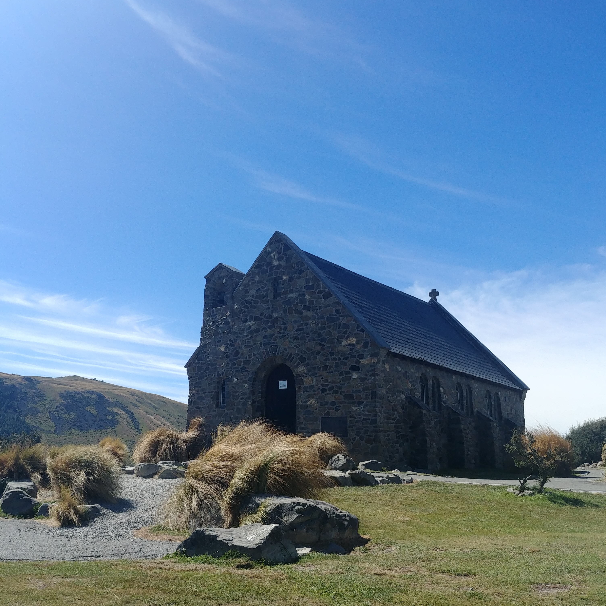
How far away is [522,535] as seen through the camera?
903 centimetres

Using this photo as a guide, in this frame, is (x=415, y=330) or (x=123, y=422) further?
(x=123, y=422)

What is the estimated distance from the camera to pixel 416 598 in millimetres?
5435

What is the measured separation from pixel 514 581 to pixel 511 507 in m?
6.14

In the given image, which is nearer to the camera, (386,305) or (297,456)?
(297,456)

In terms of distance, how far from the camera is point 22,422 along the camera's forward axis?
59.4 metres

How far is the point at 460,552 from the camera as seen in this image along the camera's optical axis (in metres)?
7.46

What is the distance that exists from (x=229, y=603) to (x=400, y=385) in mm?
16120

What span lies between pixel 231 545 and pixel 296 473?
2.57 metres

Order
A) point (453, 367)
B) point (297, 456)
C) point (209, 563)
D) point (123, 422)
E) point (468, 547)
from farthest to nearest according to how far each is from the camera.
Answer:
point (123, 422)
point (453, 367)
point (297, 456)
point (468, 547)
point (209, 563)

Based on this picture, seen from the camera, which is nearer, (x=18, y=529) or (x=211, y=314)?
(x=18, y=529)

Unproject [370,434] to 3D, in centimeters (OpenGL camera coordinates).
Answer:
(233, -454, -1930)

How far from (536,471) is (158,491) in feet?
46.3

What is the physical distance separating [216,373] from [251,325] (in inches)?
109

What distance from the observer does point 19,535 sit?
8694 millimetres

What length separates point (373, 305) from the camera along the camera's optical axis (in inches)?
946

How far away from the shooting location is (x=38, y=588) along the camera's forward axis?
212 inches

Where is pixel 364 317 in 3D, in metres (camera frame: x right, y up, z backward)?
(2.32, -0.56, -21.21)

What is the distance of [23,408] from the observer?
66625 mm

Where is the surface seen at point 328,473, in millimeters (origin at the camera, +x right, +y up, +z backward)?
(616, -4182, -13624)

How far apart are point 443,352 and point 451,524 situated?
54.0 ft

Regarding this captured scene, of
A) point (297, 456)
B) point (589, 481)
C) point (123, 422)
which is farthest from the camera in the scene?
point (123, 422)

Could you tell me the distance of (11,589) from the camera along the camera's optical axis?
532 centimetres
